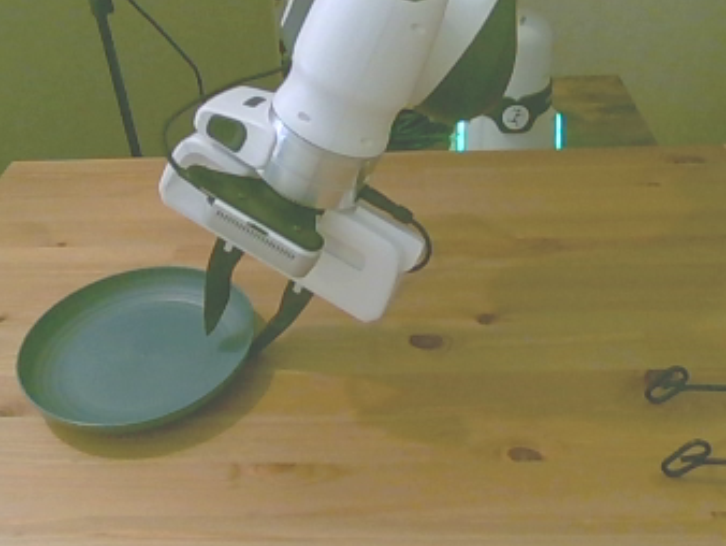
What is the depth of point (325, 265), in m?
0.621
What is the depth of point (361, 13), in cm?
51.2
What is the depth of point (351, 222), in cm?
60.0
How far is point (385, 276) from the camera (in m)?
0.608
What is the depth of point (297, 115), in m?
0.555
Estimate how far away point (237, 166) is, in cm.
59.8
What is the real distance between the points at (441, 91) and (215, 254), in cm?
21.8
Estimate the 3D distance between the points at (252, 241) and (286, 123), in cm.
11.5
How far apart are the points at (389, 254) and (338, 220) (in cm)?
4.5
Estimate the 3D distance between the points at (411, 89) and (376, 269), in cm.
13.7
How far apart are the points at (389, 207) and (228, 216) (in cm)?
12.6
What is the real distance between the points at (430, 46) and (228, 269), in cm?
25.1
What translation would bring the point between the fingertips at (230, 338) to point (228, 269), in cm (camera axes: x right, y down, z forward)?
0.5, -6.0, -3.6
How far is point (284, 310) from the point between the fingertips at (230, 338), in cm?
7.2
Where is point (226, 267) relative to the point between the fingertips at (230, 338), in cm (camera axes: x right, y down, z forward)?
0.4, -6.2, -4.1
